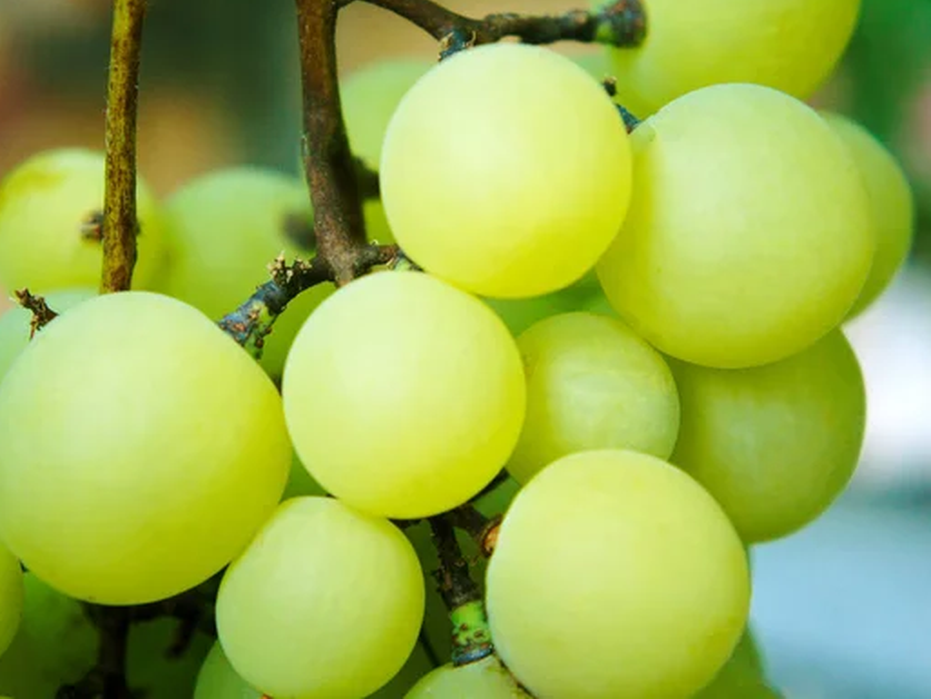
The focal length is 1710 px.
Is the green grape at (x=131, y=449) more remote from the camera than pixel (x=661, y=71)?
no

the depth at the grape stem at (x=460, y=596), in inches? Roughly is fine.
5 in

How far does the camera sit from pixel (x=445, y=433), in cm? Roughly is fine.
11 cm

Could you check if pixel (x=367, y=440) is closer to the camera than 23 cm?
yes

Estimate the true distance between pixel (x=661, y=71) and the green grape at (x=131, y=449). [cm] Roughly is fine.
6 cm

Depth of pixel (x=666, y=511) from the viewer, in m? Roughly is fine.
0.11 m

